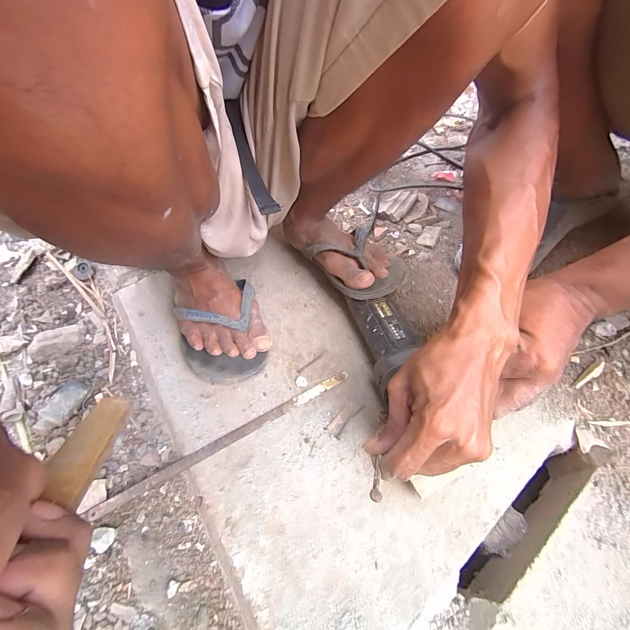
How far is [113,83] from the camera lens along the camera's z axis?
0.271 feet

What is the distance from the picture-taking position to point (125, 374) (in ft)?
1.321

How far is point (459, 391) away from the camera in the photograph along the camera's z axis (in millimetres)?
191

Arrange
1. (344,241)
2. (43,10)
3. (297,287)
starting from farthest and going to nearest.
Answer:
(297,287) → (344,241) → (43,10)

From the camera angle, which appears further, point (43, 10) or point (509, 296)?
point (509, 296)

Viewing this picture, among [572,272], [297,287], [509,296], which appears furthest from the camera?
[297,287]

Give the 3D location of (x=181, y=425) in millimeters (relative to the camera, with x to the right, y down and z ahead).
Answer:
(-160, 133, 340)

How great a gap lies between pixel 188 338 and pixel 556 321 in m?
0.402

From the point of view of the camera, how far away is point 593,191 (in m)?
0.398

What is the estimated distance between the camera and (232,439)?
1.062 ft

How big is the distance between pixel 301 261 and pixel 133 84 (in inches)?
16.72

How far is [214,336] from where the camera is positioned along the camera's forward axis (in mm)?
381

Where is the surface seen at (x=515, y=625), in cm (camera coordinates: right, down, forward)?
(16.1, 24.9, 22.6)

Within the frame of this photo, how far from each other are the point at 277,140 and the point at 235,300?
0.213m

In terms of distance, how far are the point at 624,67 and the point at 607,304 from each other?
0.896 feet

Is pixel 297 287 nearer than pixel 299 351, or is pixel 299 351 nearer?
pixel 299 351

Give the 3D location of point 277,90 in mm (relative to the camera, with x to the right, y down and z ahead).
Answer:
(-28, -166, 209)

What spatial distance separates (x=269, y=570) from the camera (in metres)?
0.252

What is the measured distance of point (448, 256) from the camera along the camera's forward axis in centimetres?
48.4

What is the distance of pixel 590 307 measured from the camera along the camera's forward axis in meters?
0.239

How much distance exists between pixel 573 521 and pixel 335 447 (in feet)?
0.751

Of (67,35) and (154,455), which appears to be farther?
(154,455)

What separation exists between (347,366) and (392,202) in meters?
0.358
